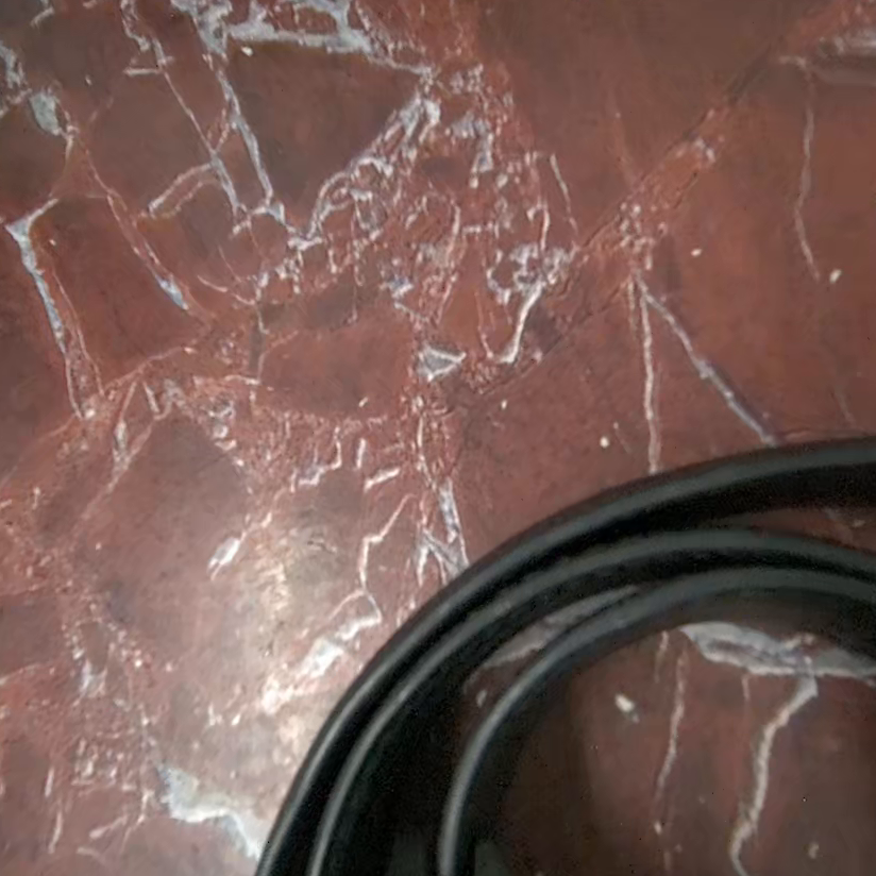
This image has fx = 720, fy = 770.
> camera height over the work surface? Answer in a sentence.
The camera is at 0.125 m.
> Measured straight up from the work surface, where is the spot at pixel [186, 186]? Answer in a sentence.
It's 0.000 m up.
